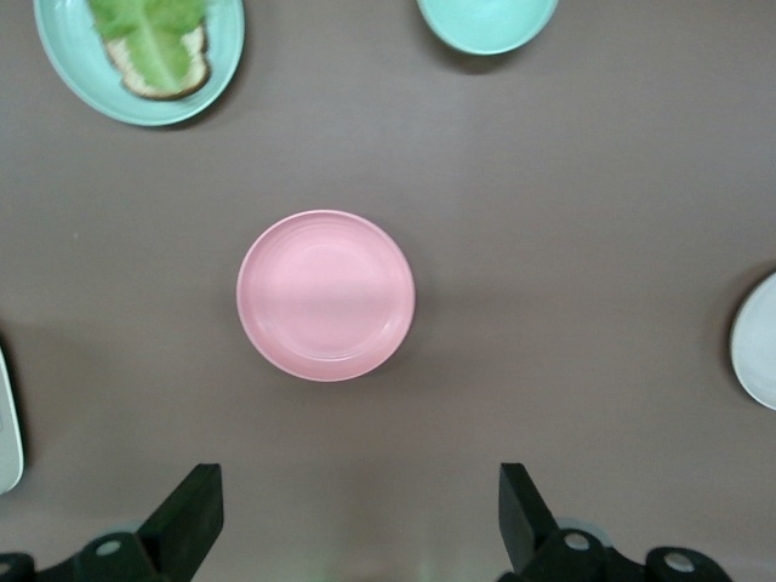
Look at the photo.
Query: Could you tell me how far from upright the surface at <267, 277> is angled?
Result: 68 degrees
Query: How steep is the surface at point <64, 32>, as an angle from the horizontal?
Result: 24 degrees
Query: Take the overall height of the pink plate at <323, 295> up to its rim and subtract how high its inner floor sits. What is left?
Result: 20 mm
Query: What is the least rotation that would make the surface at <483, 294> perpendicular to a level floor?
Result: 90 degrees
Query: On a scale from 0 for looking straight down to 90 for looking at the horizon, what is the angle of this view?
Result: 13 degrees
